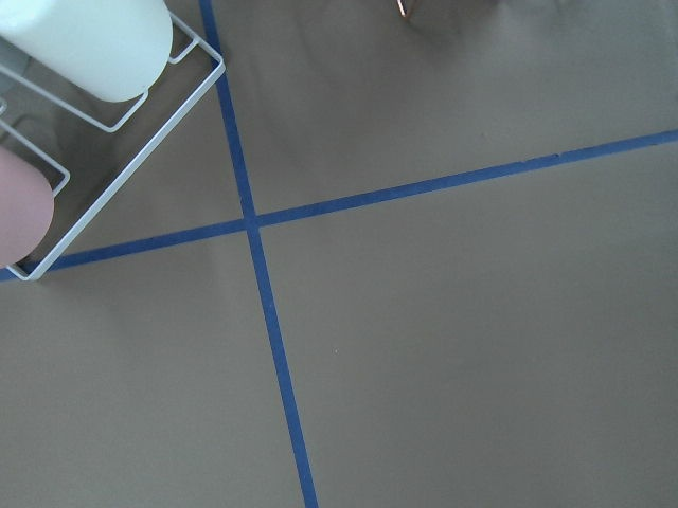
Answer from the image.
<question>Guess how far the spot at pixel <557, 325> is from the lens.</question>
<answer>Around 41.4 cm</answer>
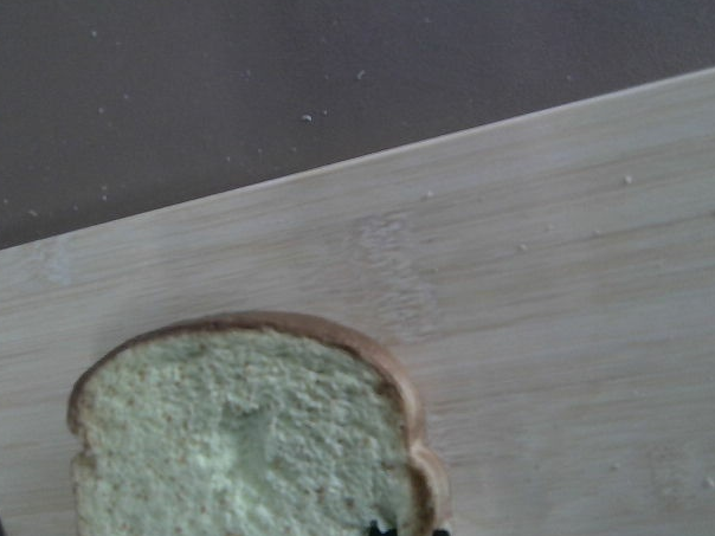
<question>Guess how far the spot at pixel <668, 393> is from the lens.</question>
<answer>Around 14.9 cm</answer>
